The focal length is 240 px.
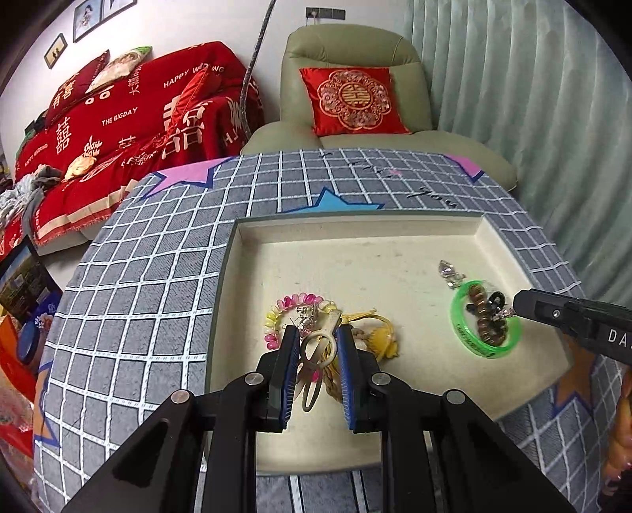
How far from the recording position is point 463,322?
17.0cm

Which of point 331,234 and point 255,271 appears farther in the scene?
point 331,234

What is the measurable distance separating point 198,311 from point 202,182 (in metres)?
0.268

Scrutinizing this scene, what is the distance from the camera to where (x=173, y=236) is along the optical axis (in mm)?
266

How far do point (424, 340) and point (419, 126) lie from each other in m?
1.188

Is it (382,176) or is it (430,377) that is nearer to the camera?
(430,377)

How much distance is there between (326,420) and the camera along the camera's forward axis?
138 mm

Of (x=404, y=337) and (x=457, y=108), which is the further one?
(x=457, y=108)

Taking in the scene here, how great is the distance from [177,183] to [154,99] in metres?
1.238

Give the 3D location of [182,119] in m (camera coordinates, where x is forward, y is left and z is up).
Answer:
(0.628, 0.473, 0.521)

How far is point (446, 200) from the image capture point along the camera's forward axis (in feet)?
1.086

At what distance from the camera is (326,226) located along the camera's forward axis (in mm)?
244

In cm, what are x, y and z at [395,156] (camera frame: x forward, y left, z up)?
(43.6, -15.3, 22.9)

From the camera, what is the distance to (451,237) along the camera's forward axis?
26.6cm

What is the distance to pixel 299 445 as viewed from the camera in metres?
0.127

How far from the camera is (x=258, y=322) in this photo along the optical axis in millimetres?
188

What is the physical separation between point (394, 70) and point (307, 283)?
125.8 centimetres

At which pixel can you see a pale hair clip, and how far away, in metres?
(316, 355), 0.126 metres
